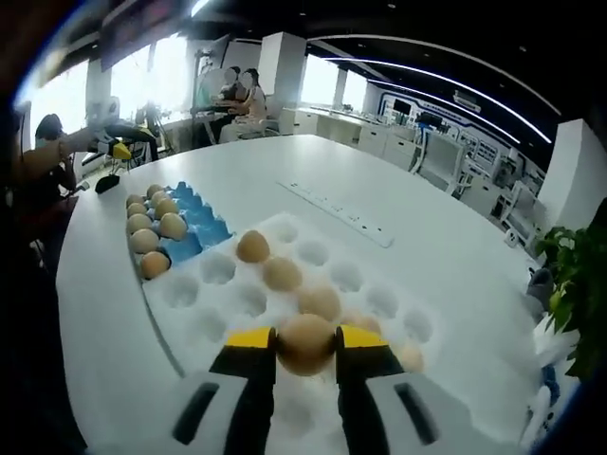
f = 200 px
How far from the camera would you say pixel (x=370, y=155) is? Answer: 860mm
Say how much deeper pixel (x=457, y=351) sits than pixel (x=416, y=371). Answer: 57mm
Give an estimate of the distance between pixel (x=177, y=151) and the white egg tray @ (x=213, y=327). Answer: 2712mm
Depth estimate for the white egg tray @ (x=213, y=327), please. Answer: 155mm
